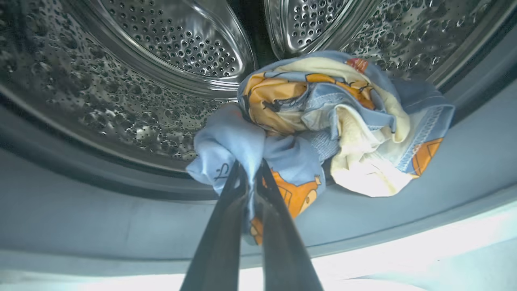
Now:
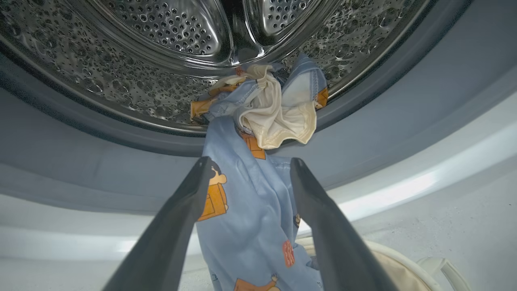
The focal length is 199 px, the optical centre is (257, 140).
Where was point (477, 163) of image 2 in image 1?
out of view
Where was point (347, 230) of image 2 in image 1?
on the gripper
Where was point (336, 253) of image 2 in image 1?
on the gripper
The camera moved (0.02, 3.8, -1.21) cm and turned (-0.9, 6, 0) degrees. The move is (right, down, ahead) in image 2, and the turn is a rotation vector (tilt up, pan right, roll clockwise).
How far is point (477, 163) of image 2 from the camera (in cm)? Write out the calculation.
Match in image 1: out of view, so can't triangulate
Estimated depth: about 17.5 cm
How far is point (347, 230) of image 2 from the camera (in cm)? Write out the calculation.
Match in image 1: it moves with the camera, so can't triangulate
Estimated depth: about 6.4 cm
